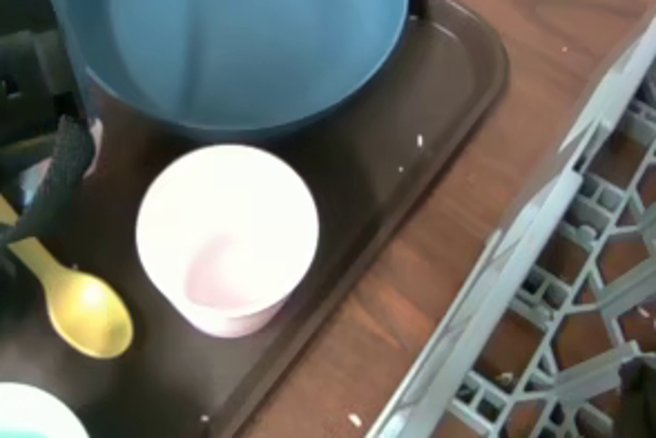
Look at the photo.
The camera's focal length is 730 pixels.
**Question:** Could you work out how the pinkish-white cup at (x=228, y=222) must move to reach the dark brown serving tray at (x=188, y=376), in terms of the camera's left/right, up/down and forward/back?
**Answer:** Left: 2.1 centimeters, down: 8.1 centimeters, forward: 5.1 centimeters.

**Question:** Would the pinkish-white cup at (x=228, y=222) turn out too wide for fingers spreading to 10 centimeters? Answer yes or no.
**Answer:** No.

